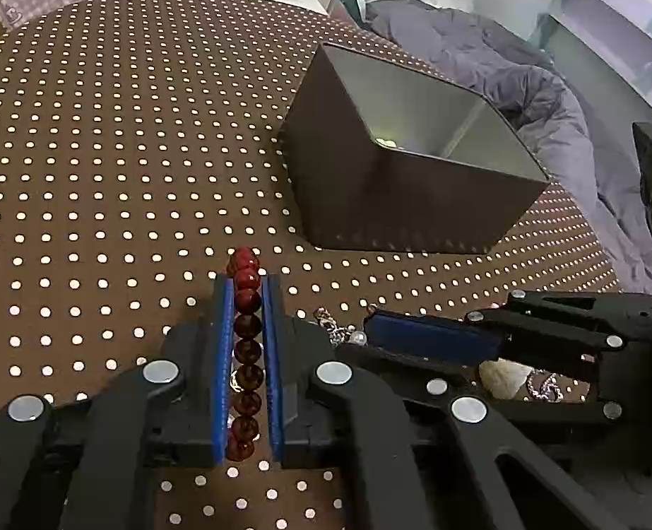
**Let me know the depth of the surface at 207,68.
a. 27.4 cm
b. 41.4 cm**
a

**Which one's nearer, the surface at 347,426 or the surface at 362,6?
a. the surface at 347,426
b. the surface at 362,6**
a

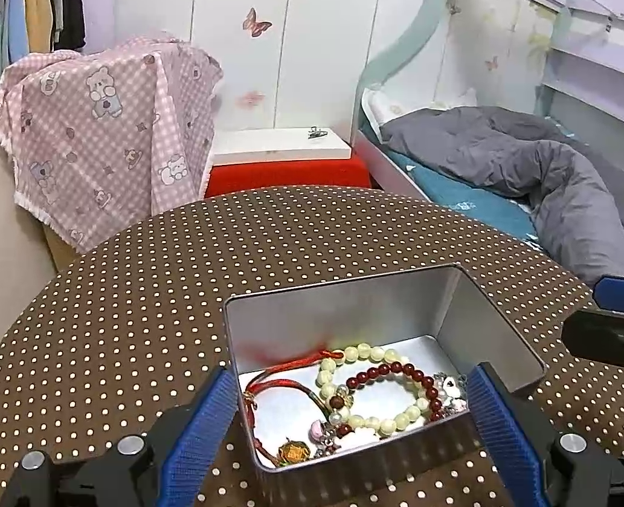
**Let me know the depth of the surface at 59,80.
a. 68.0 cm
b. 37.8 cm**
a

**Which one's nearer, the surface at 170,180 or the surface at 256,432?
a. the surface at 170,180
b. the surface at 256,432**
b

